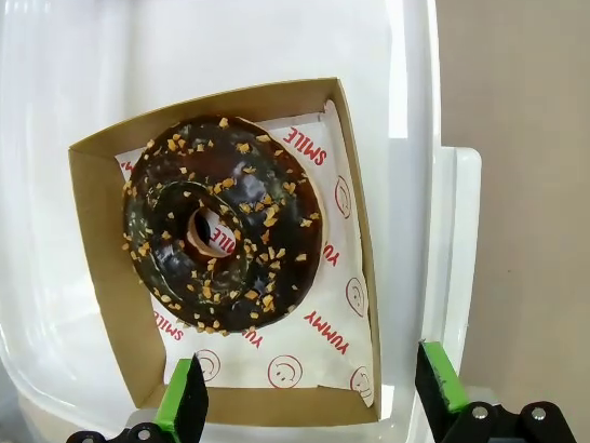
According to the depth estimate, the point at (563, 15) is 135 mm from the camera.
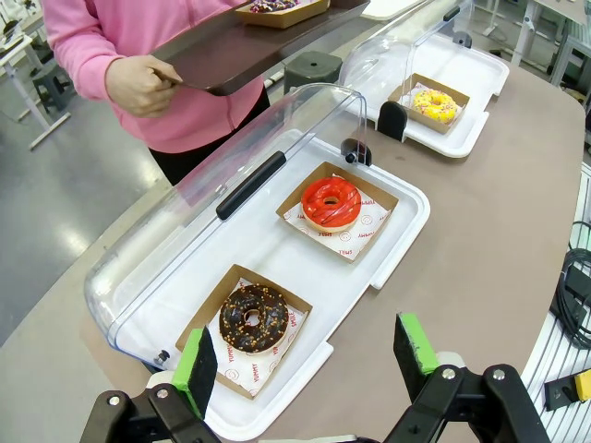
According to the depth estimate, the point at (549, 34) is 2514 mm from the camera.
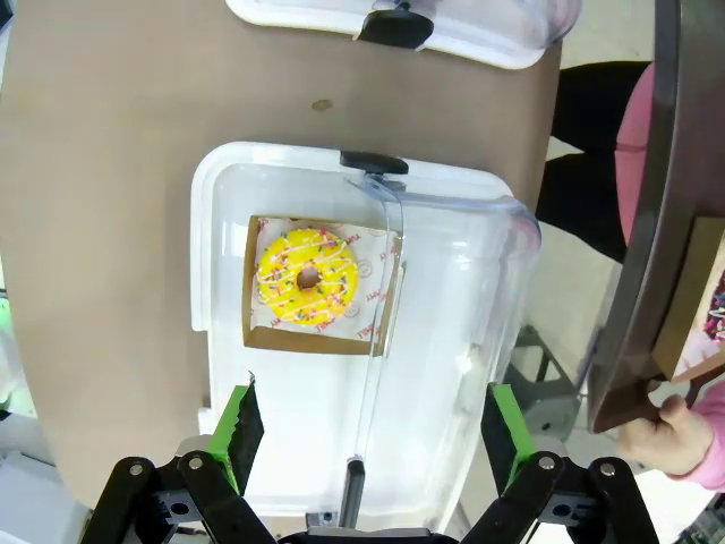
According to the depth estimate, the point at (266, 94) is 334 mm from the camera.
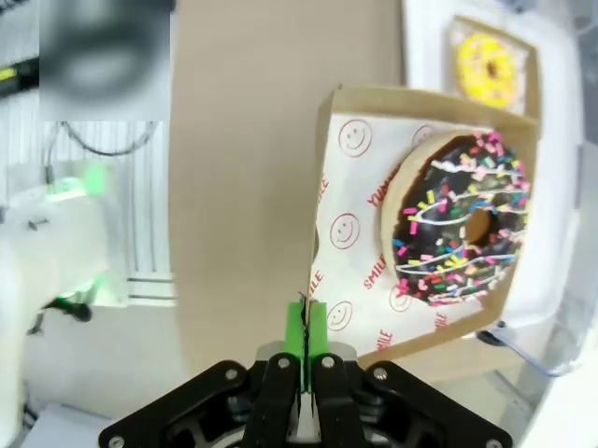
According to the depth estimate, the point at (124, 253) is 490 mm from the camera.
